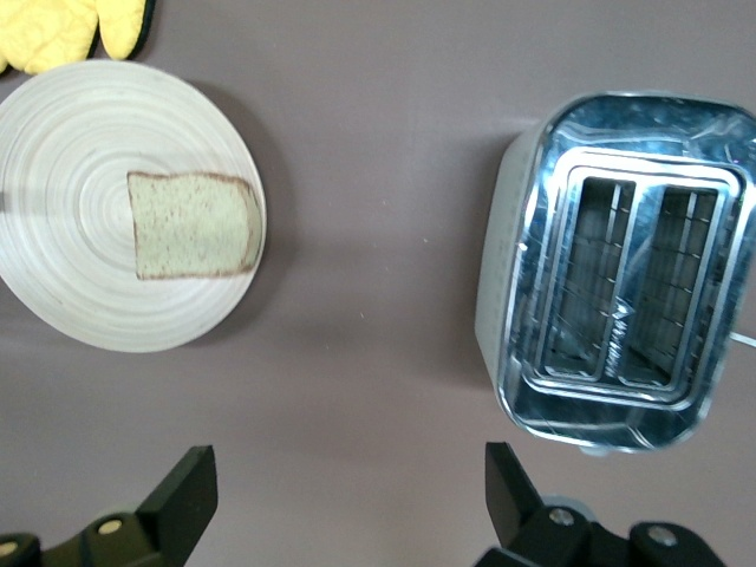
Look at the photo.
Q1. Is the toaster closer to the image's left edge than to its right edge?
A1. no

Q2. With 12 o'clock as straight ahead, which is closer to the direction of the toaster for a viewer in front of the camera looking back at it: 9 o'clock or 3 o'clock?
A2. 9 o'clock

